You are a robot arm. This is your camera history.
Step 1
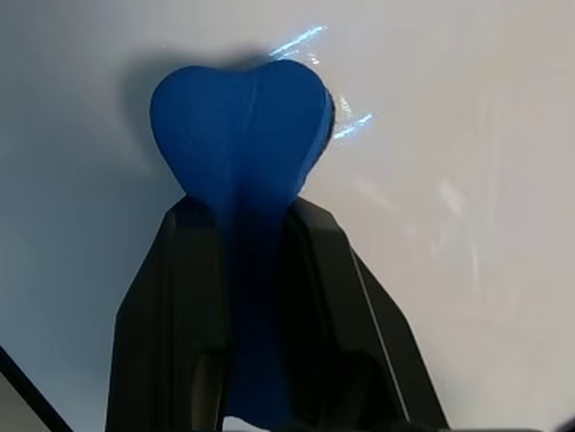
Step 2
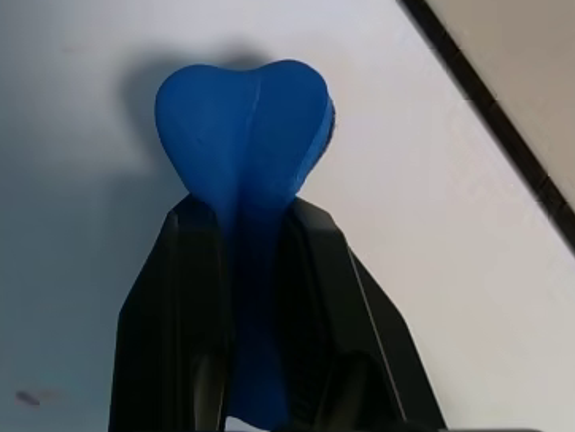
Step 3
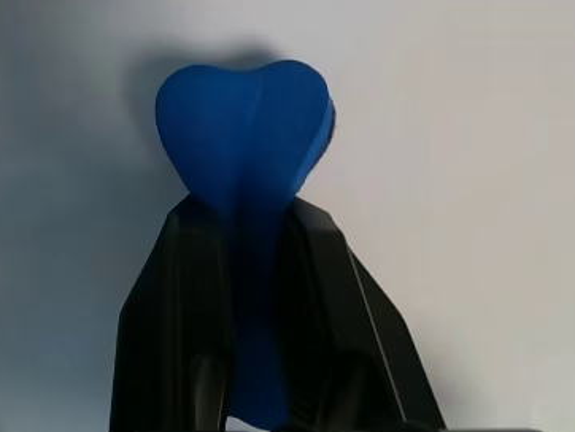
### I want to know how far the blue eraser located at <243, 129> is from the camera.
About 12.8 centimetres.

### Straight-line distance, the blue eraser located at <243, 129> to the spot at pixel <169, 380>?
About 6.3 centimetres.

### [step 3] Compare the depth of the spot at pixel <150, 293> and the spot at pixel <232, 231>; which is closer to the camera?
The spot at pixel <150, 293>.

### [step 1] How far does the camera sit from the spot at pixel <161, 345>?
About 8.5 centimetres.

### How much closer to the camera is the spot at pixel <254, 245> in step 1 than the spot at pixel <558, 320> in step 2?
4.3 centimetres.

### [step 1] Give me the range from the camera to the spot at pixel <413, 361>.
About 9.1 centimetres.

